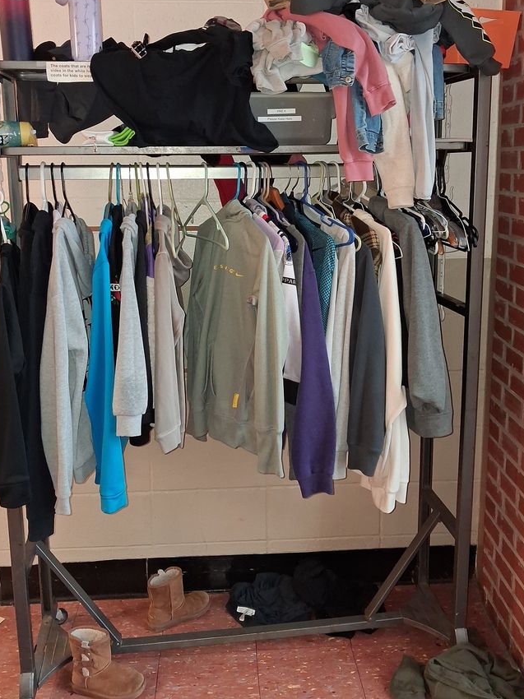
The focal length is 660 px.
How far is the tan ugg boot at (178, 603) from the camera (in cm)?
224.9
